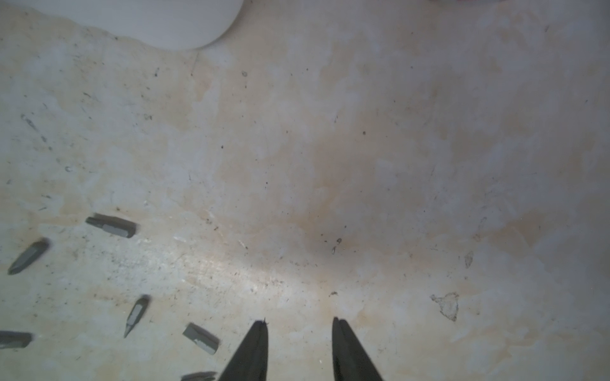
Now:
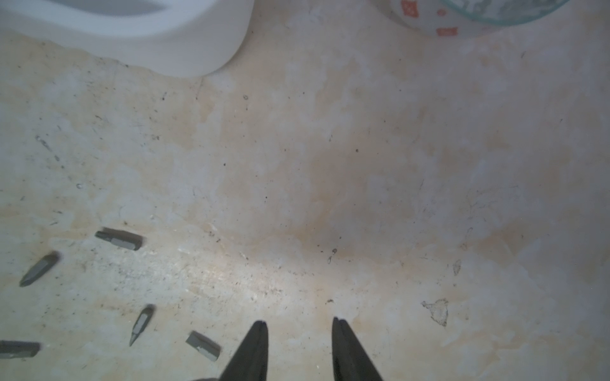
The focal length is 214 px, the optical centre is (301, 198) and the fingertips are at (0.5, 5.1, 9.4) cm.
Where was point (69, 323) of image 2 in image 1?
[61, 313]
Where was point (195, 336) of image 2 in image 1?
[192, 328]
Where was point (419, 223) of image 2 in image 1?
[430, 212]
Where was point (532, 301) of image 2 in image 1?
[548, 296]
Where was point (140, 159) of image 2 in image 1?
[132, 141]
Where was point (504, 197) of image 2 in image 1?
[521, 185]
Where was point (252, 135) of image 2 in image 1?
[252, 115]
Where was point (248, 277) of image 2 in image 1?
[248, 267]
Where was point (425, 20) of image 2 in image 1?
out of view
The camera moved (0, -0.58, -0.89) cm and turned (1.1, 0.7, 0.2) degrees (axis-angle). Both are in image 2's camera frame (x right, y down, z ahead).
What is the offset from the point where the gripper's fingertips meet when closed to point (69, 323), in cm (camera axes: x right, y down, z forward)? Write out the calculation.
Match in image 1: (61, 313)
Lens distortion: small
With the camera's turn undone = (61, 313) rotated by (-1.1, -0.7, -0.2) degrees = (53, 321)
Disparity in x = 53 - 69 = -16 px
Pixels from centre = 53 - 301 = -248 px
Depth = (focal length * move right - pixels from centre * move ahead) / disparity = (214 * 0 - (-248) * (-0.89)) / (-16) = (0 - 220.72) / (-16) = -220.72 / (-16) = 13.8 cm
Right of the camera ≈ -15.0 cm
Down from the camera ≈ 7.5 cm
From the fingertips = (right, down, depth) - fingertips = (-15.0, 7.5, 13.8) - (0.5, 5.1, 9.4) = (-15.5, 2.4, 4.4) cm
Would the fingertips close on that exact spot? no
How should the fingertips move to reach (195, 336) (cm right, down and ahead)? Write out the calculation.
Match in image 1: (192, 328)
Lens distortion: small
With the camera's turn undone = (192, 328) rotated by (-1.1, -0.7, -0.2) degrees = (188, 335)
Disparity in x = 188 - 195 = -7 px, too small to triangulate
Estimated depth ≈ 14.9 cm
Right of the camera ≈ -7.4 cm
Down from the camera ≈ 8.9 cm
From the fingertips = (right, down, depth) - fingertips = (-7.4, 8.9, 14.9) - (0.5, 5.1, 9.4) = (-7.9, 3.8, 5.5) cm
Would the fingertips close on that exact spot? no
